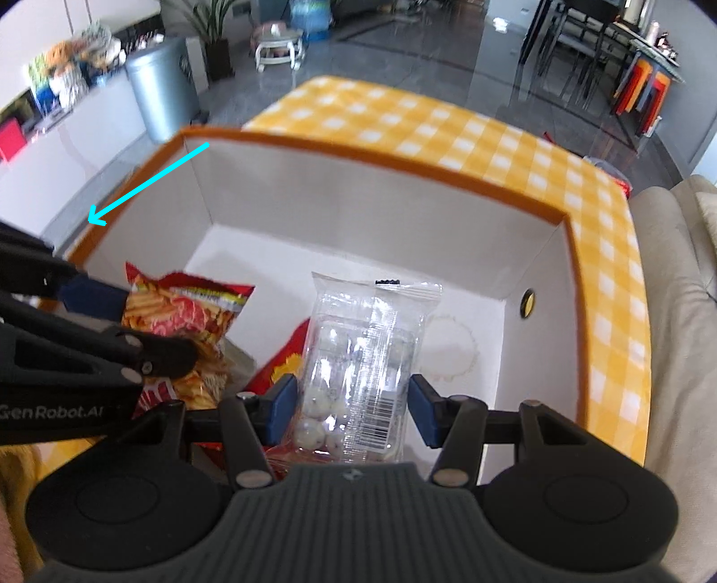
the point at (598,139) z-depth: 1364 mm
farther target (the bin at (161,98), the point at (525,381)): the bin at (161,98)
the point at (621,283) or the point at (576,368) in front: the point at (576,368)
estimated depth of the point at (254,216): 281 mm
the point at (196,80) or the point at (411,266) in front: the point at (411,266)
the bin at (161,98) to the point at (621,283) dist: 1395 mm
